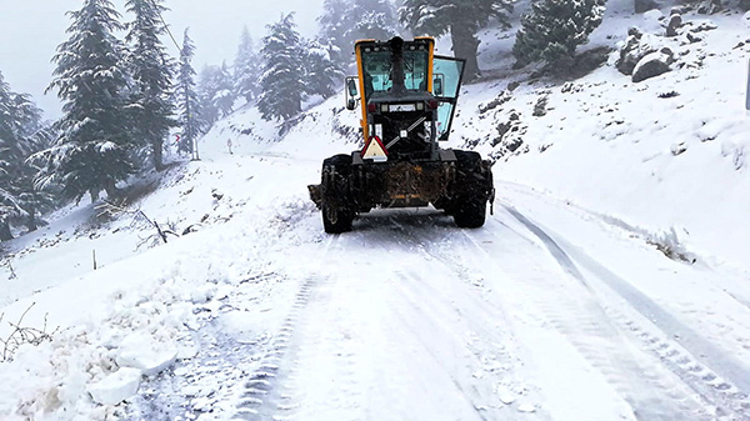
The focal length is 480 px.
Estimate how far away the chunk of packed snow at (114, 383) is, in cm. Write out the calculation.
Opposite edges: (93, 400), (142, 372)
True size ≈ 36.6 cm
Apparent size = √((142 - 93)² + (400 - 372)²) = 56 px
Distance = focal length × true size / apparent size = 480 × 36.6 / 56 = 313.7 cm
